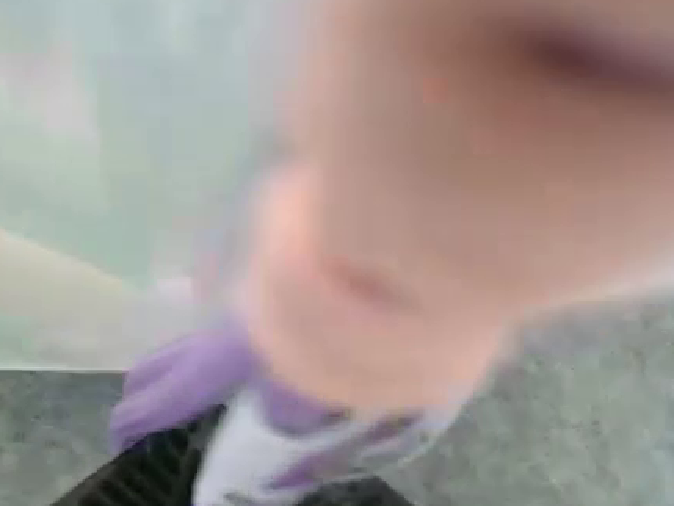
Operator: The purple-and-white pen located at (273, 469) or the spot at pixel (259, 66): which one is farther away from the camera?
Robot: The spot at pixel (259, 66) is the more distant one.
